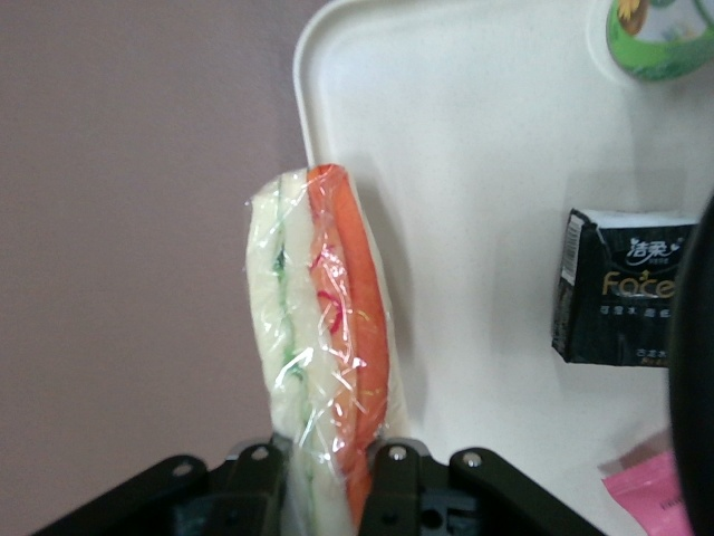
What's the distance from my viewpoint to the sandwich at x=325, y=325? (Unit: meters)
about 0.142 m
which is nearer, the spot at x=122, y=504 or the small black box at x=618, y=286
the spot at x=122, y=504
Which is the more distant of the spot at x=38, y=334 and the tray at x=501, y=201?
the spot at x=38, y=334
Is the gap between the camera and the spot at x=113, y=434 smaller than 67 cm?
yes
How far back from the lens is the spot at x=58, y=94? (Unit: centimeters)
about 22.8 cm
